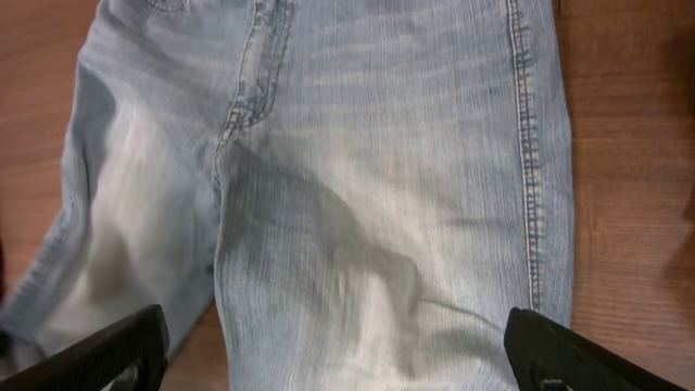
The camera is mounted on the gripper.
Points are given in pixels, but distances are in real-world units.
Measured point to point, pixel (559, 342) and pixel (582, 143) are 0.203m apart.
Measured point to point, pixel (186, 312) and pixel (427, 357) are 0.210m apart.
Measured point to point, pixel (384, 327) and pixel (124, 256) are 0.260m apart.
